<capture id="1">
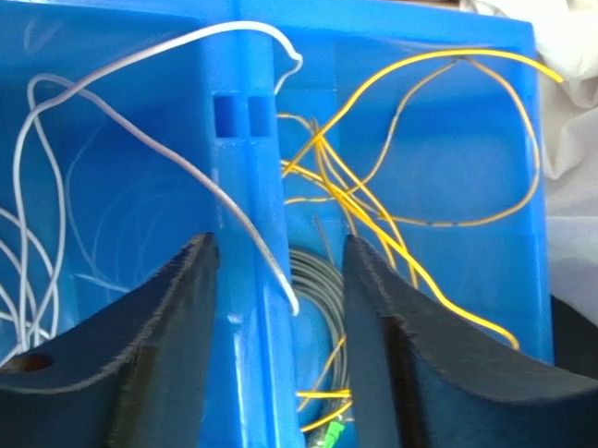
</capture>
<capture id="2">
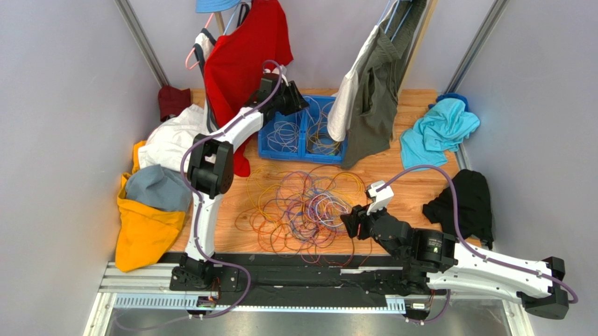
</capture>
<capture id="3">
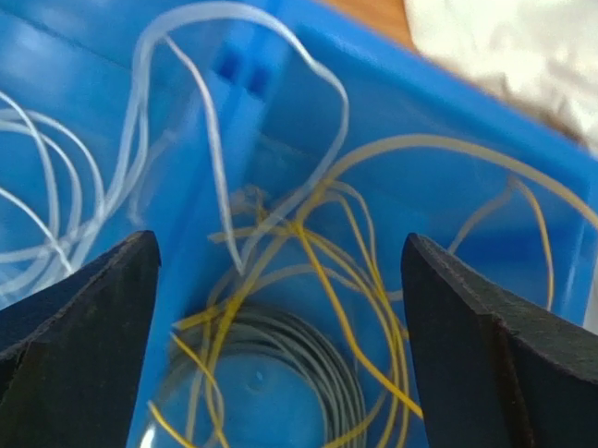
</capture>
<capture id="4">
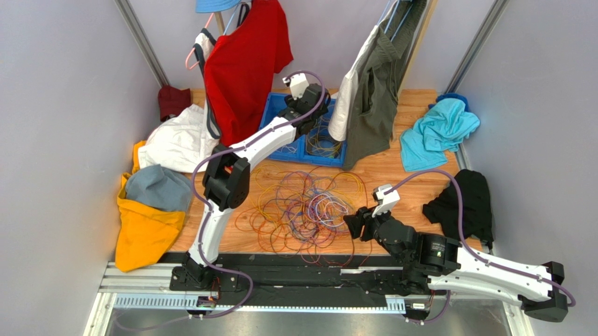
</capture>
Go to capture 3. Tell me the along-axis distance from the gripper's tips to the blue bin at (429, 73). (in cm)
8.9
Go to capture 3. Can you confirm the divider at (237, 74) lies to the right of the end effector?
no
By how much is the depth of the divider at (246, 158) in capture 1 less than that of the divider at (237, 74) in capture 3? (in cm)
3.4
